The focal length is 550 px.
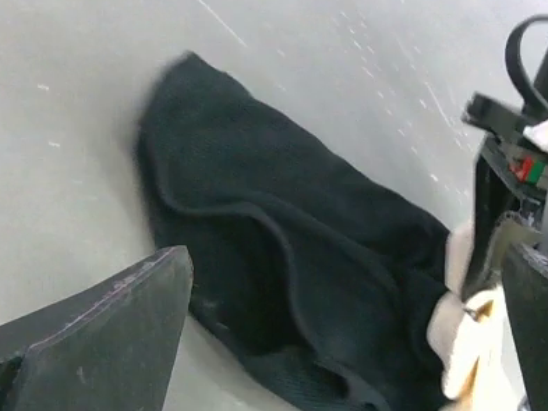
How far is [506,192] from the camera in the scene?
0.796ft

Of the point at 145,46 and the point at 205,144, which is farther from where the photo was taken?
the point at 145,46

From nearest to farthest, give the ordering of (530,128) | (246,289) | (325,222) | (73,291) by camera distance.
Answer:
1. (530,128)
2. (73,291)
3. (246,289)
4. (325,222)

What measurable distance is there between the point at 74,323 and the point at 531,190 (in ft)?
0.468

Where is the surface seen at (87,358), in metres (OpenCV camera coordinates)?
(-0.031, 0.026, 0.097)

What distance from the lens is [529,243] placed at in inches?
7.91

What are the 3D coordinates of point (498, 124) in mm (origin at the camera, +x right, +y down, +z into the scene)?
(89, -32, 207)

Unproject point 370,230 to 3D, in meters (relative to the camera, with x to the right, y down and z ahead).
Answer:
(0.051, 0.013, 0.288)

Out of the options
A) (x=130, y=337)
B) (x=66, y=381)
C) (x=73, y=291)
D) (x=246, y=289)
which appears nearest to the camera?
(x=66, y=381)

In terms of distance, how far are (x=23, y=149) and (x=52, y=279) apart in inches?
2.21

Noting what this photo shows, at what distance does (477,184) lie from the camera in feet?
0.875

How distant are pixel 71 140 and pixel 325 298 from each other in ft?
0.437

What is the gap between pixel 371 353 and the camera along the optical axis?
257 mm

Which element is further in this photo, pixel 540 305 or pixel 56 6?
pixel 56 6

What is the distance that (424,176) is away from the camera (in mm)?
341

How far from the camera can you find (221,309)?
24.2cm

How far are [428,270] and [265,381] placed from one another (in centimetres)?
10.6

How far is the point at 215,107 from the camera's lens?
0.268 meters

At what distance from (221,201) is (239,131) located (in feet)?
0.129

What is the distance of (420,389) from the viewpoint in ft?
0.853

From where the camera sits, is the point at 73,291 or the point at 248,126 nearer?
the point at 73,291

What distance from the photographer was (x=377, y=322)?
26.5 centimetres

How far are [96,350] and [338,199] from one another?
200 millimetres
